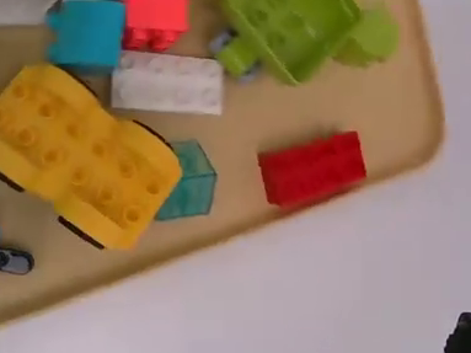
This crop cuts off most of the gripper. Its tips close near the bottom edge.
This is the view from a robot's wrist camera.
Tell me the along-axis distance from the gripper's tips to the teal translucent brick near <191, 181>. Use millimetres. 160 mm.
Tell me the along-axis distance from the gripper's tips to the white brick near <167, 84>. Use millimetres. 191 mm.
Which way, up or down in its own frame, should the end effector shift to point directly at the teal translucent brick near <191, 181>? Down.
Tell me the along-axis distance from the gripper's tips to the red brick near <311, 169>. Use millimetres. 190 mm.
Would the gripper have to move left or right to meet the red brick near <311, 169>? Right.
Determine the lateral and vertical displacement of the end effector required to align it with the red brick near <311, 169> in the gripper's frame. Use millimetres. 58 mm to the right, 57 mm down.
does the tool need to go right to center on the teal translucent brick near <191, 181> No.
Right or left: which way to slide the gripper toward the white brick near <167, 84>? Left.
